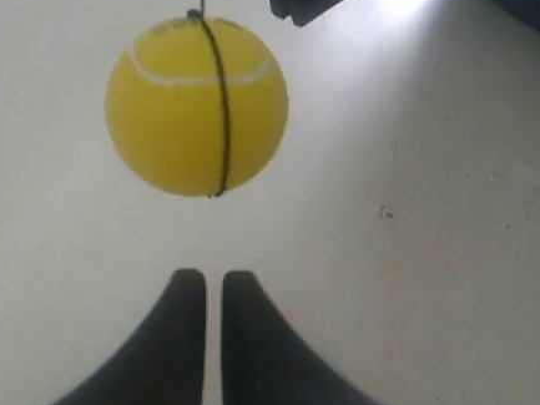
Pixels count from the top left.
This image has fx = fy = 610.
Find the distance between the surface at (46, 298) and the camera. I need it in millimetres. 314
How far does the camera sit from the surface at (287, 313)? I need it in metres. 0.320
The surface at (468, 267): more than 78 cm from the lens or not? Nope.
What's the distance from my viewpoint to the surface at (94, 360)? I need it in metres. 0.292
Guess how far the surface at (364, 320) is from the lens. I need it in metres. 0.321
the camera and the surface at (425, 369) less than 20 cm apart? Nope.
